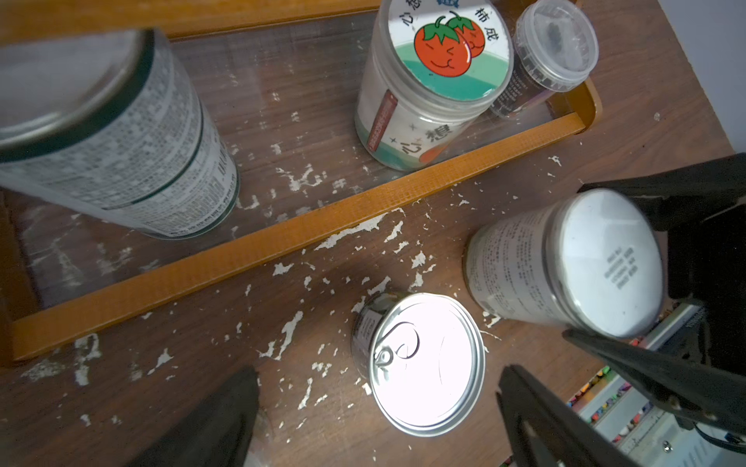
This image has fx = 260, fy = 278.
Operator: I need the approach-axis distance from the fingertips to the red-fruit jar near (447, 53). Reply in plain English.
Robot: Along the gripper's pointing direction, the red-fruit jar near (447, 53) lies ahead of the fingertips by 10.7 cm.
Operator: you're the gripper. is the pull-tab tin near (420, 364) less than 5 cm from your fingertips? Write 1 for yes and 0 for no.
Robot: 0
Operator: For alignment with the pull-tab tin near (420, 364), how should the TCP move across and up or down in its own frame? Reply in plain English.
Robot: Aligning the claw with the pull-tab tin near (420, 364) in the gripper frame takes 2.6 cm right and 4.9 cm down.
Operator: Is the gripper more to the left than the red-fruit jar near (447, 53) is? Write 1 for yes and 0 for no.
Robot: 1
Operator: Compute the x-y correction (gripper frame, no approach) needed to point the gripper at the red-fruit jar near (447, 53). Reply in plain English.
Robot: The sideways and vertical offset from the gripper's axis to the red-fruit jar near (447, 53) is 3.9 cm right and 10.4 cm up.
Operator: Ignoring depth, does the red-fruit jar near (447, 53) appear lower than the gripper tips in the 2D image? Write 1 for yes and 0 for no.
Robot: 0.
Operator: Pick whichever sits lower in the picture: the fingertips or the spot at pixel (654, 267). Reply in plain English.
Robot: In the picture, the fingertips appear lower than the spot at pixel (654, 267).
